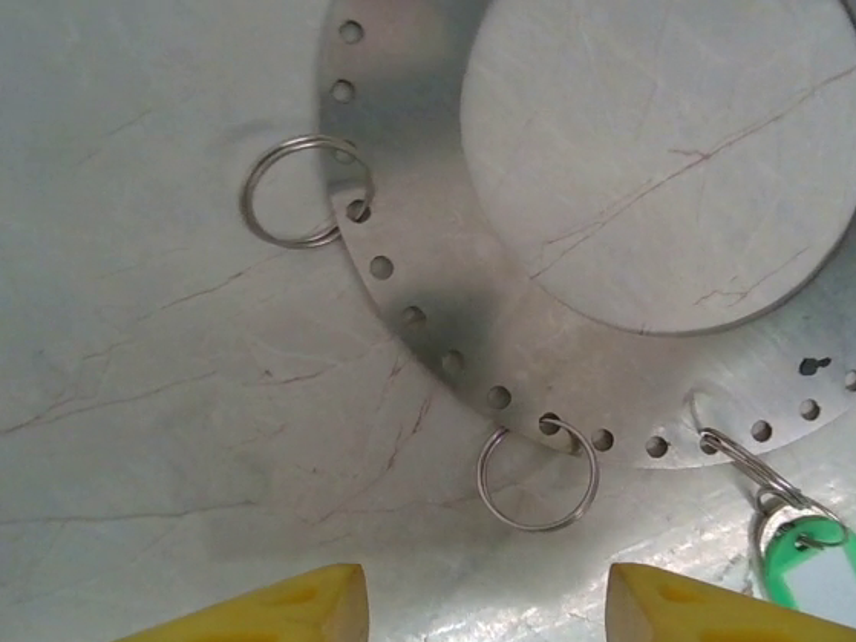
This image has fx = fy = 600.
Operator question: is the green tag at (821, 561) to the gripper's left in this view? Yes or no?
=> No.
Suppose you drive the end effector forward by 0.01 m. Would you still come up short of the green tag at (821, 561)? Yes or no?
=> Yes.
